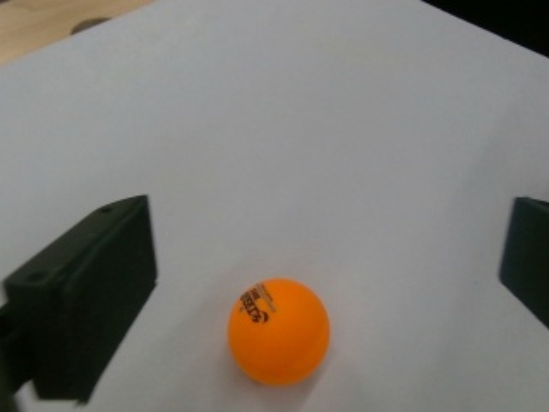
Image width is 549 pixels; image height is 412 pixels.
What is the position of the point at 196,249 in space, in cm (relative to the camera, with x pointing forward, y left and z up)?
(18.6, 3.8, -2.2)

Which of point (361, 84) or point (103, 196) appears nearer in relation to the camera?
point (103, 196)

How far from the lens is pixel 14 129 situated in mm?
217

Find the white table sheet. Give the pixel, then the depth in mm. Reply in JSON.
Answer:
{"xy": [311, 110], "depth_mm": 255}

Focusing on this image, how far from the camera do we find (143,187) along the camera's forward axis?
20.4 centimetres

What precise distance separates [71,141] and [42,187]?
0.034m

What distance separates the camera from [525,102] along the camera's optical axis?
0.291m

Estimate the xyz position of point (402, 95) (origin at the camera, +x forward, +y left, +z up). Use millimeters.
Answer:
(276, -96, 83)

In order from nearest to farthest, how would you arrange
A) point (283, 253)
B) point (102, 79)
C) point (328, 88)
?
1. point (283, 253)
2. point (102, 79)
3. point (328, 88)

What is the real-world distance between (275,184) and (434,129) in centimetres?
12.8

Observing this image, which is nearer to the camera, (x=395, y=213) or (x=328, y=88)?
(x=395, y=213)

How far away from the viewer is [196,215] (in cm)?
19.8

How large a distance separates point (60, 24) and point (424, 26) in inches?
12.54

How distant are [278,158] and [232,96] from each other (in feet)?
0.199

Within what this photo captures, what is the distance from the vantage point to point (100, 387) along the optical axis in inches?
5.82

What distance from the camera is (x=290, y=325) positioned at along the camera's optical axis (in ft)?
0.431

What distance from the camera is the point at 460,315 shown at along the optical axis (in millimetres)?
182

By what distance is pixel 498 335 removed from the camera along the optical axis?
178 millimetres

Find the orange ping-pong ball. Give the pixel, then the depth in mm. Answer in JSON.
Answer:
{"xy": [278, 330], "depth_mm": 130}
